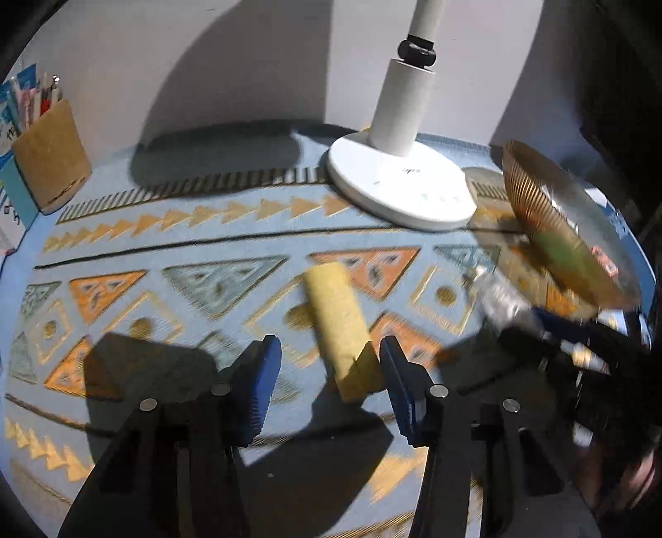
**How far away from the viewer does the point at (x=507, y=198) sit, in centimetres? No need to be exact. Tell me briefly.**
The depth of the point at (x=507, y=198) is 27 cm.

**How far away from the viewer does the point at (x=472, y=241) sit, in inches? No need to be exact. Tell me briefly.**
In camera coordinates, the point at (x=472, y=241) has a depth of 8 in.

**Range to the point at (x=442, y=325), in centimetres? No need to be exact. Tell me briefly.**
Relative to the camera, the point at (x=442, y=325) sits at a depth of 15 cm.

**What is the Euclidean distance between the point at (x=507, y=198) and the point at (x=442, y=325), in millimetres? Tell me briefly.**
The distance from the point at (x=507, y=198) to the point at (x=442, y=325) is 248 mm.

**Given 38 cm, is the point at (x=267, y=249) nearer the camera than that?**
yes

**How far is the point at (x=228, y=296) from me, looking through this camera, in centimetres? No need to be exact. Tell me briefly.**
Relative to the camera, the point at (x=228, y=296) sits at a depth of 14 cm.

